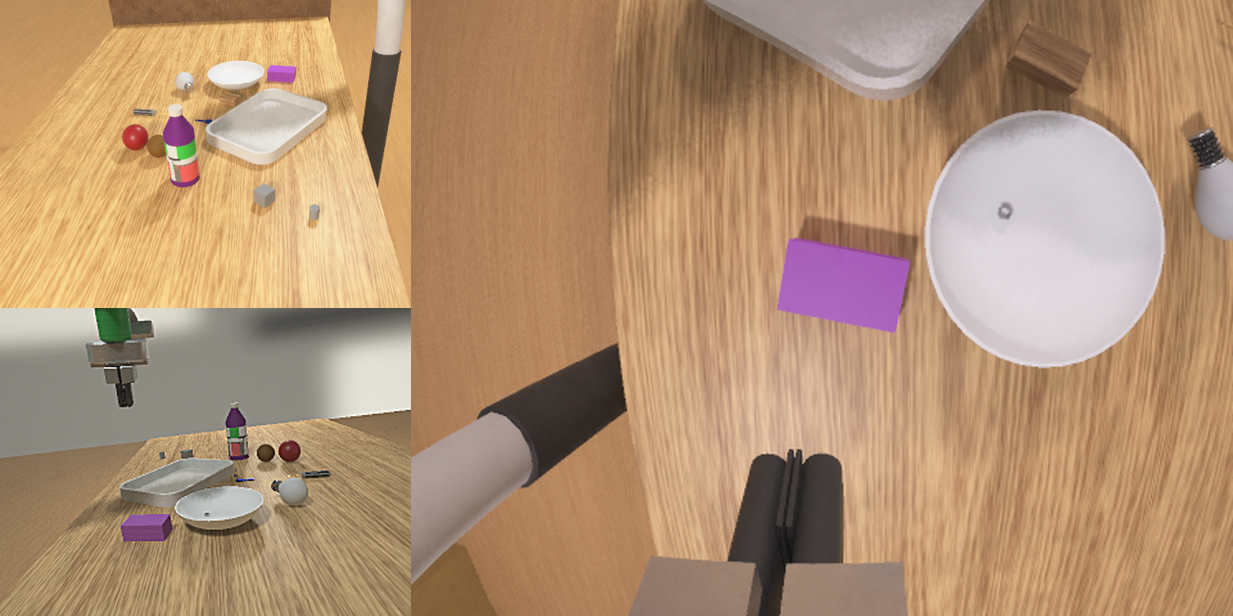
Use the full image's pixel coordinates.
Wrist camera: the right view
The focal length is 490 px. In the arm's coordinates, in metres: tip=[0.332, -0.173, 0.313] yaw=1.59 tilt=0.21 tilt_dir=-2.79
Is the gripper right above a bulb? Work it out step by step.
Bulb: pixel (1224, 191)
Spot straight below the gripper: (854, 319)
Error right in the picture ~ 0.273 m
Error up in the picture ~ 0.095 m
Picture right, in the arm's axes = (cos(yaw), sin(yaw)) = (cos(1.59), sin(1.59)) = (-0.019, 1.000)
Picture up, in the arm's axes = (-sin(yaw), cos(yaw)) = (-1.000, -0.019)
Move = error right * picture right + error up * picture up = 0.273 * (-0.019, 1.000) + 0.095 * (-1.000, -0.019) = (-0.100, 0.271) m
New position = tip + move = (0.332, -0.173) + (-0.100, 0.271) = (0.232, 0.098) m
Length of the move = sqrt((-0.100)**2 + 0.271**2) = 0.289 m
Lined up (within 0.02 m)? 0.289 >= 0.02, so no
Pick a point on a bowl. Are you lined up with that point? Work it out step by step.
Bowl: pixel (1050, 242)
Spot straight below the gripper: (854, 319)
Error right in the picture ~ 0.144 m
Error up in the picture ~ 0.051 m
Picture right, in the arm's axes = (cos(yaw), sin(yaw)) = (cos(1.59), sin(1.59)) = (-0.019, 1.000)
Picture up, in the arm's axes = (-sin(yaw), cos(yaw)) = (-1.000, -0.019)
Move = error right * picture right + error up * picture up = 0.144 * (-0.019, 1.000) + 0.051 * (-1.000, -0.019) = (-0.054, 0.143) m
New position = tip + move = (0.332, -0.173) + (-0.054, 0.143) = (0.278, -0.030) m
Length of the move = sqrt((-0.054)**2 + 0.143**2) = 0.153 m
Lined up (within 0.02 m)? 0.153 >= 0.02, so no
